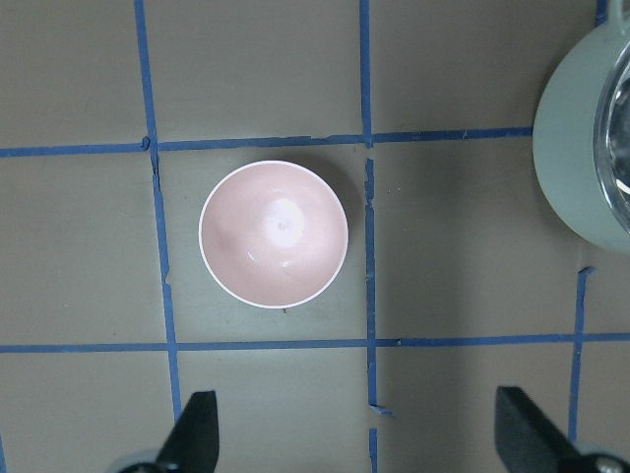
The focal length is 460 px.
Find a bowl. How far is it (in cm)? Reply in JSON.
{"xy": [272, 221], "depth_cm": 51.3}
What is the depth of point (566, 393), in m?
0.541
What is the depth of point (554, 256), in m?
0.513
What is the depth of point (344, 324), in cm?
53.7
